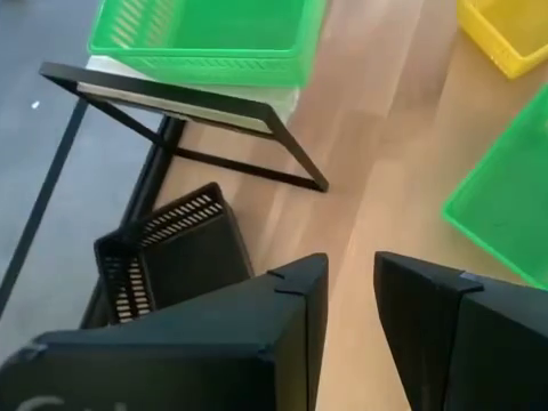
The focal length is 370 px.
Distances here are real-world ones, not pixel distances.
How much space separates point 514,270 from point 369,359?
15.7 centimetres

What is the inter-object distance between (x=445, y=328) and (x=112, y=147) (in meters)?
1.49

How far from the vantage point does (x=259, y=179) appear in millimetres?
431

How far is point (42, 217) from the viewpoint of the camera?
4.647 feet

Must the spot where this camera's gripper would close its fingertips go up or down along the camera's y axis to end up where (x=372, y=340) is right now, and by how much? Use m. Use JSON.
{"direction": "down", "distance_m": 0.113}

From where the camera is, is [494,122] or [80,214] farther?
[80,214]

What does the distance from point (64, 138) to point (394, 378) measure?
1.52 metres

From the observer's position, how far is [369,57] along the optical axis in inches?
16.51

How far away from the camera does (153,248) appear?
0.47 meters

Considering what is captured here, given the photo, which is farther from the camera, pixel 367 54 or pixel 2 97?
pixel 2 97

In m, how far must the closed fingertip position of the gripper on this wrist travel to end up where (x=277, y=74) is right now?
0.18

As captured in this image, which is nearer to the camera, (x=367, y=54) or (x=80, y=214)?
(x=367, y=54)

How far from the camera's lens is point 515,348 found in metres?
0.04

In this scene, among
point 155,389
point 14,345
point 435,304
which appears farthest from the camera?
point 14,345

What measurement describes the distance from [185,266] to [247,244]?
86 millimetres

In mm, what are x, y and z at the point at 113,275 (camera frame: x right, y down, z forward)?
(-179, 79, 434)

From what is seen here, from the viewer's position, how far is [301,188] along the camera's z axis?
410 millimetres

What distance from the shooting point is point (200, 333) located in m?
0.04

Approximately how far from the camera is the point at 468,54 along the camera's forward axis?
1.258ft

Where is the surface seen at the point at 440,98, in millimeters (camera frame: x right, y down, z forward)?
(179, -116, 382)

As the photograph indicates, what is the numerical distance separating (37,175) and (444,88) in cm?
152.0

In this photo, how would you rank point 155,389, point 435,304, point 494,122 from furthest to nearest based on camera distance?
1. point 494,122
2. point 435,304
3. point 155,389

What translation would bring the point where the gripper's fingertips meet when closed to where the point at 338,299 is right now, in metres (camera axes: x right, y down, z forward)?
(0.044, 0.076, 0.263)

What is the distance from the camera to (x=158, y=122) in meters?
0.49

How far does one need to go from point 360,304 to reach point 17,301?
1413mm

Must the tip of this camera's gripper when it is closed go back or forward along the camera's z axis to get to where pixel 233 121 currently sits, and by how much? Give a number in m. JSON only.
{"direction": "forward", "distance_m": 0.155}

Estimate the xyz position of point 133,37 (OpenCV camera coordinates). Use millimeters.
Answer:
(-110, -133, 303)
